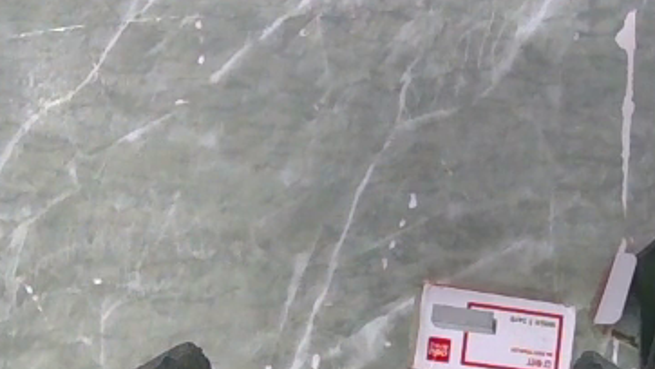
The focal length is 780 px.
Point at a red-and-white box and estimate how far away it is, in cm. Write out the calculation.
Location: (493, 337)
Edges: (418, 327), (573, 345)
Size in the image = sqrt((573 - 418)**2 + (345 - 327)**2) = 156 px
Real size ~ 6.8 cm
Depth = focal length * real size / size in the image = 780 * 6.8 / 156 = 34.0 cm
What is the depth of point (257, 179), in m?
0.340
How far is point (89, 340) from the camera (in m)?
0.320
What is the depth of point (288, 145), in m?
0.344
